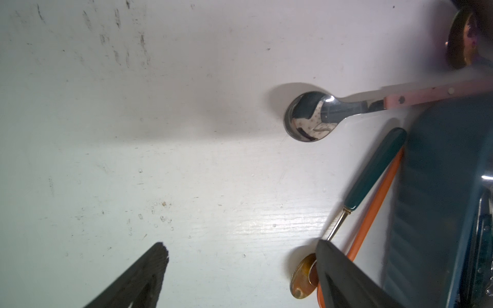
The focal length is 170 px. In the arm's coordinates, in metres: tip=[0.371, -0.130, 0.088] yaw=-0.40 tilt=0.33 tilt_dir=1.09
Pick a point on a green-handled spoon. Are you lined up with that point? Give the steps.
Green-handled spoon: pixel (302, 284)
Spot straight below the gripper: (242, 194)
Gap right in the image ≈ 0.061 m
Gap up in the image ≈ -0.091 m
Image right, in the arm's axes = (cos(yaw), sin(yaw)) = (cos(-0.40), sin(-0.40)) = (0.921, -0.389)
Image up, in the arm's axes = (-sin(yaw), cos(yaw)) = (0.389, 0.921)
Move = gap right · image right + gap up · image up = 0.061 · (0.921, -0.389) + (-0.091) · (0.389, 0.921) = (0.021, -0.108) m
New position = tip + move = (0.371, -0.130) + (0.021, -0.108) = (0.392, -0.238) m
Distance to move = √(0.021² + (-0.108)²) = 0.110 m
Lined up (within 0.02 m)? 0.110 ≥ 0.02, so no
